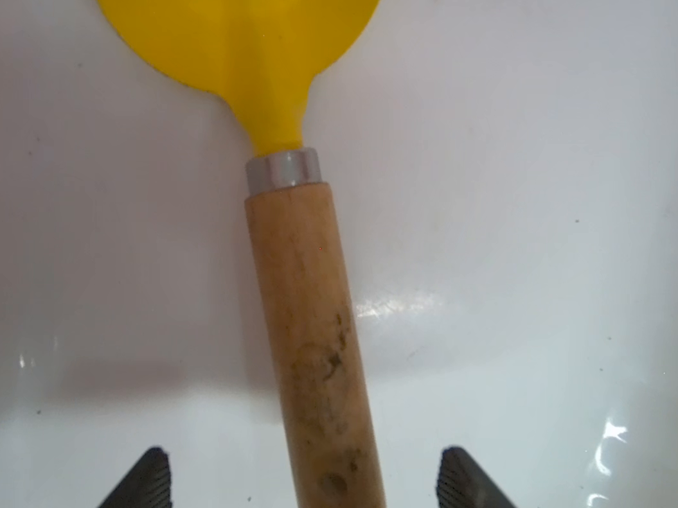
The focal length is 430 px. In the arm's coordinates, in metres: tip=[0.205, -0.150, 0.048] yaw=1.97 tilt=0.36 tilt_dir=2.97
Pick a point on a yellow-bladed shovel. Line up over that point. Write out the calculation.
Yellow-bladed shovel: at (310, 359)
Spot straight below the gripper: (299, 459)
Error right in the picture ≈ 0.003 m
Error up in the picture ≈ 0.023 m
Picture right, in the arm's axes = (cos(yaw), sin(yaw)) = (cos(1.97), sin(1.97)) = (-0.389, 0.921)
Picture up, in the arm's axes = (-sin(yaw), cos(yaw)) = (-0.921, -0.389)
Move = error right · picture right + error up · picture up = 0.003 · (-0.389, 0.921) + 0.023 · (-0.921, -0.389) = (-0.022, -0.006) m
New position = tip + move = (0.205, -0.150) + (-0.022, -0.006) = (0.183, -0.156) m
Length of the move = √((-0.022)² + (-0.006)²) = 0.023 m
Lined up already (within 0.02 m)? 0.023 ≥ 0.02, so no
